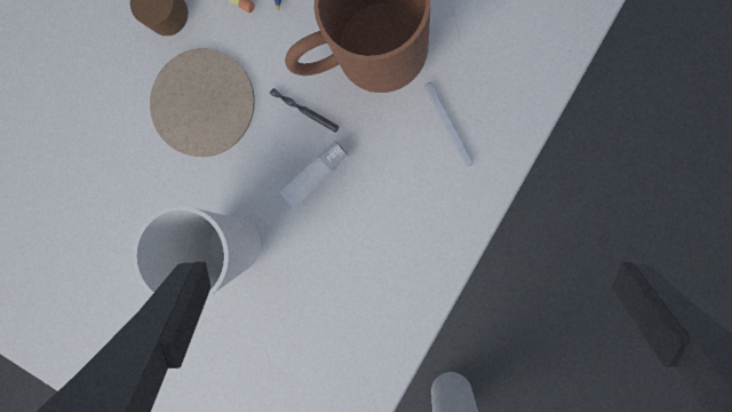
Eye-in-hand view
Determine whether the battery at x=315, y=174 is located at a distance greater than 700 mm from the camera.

No

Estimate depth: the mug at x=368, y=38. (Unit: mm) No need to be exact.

Around 410 mm

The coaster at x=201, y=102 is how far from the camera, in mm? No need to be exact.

Around 427 mm

